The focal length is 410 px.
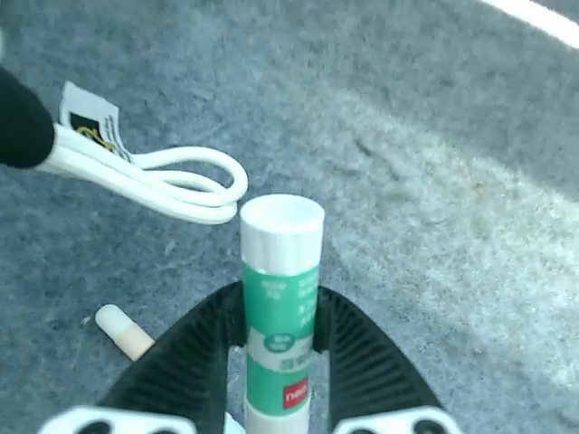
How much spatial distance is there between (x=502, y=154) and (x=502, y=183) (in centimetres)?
1.4

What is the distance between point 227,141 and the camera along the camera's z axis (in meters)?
0.196

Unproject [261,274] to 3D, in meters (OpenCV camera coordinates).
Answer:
(-0.011, 0.015, 0.109)

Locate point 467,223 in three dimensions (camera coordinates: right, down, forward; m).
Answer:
(0.079, 0.003, 0.194)

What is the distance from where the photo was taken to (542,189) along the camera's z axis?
196 millimetres

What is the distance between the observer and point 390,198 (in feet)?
0.640

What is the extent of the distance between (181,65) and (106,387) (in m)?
0.155

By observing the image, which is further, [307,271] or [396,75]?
[396,75]

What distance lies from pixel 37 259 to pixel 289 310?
0.478 ft

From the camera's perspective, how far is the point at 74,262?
7.57 inches

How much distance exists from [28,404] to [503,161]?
250 mm

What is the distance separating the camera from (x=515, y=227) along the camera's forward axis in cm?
19.5

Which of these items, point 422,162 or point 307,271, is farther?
point 422,162

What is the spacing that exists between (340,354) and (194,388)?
35mm

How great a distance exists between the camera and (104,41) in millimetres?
199

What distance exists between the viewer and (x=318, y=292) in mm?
125

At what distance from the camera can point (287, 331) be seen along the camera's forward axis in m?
0.114

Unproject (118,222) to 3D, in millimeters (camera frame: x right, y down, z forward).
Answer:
(-86, 2, 194)

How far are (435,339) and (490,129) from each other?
4.08 inches

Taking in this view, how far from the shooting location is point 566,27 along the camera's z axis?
200mm
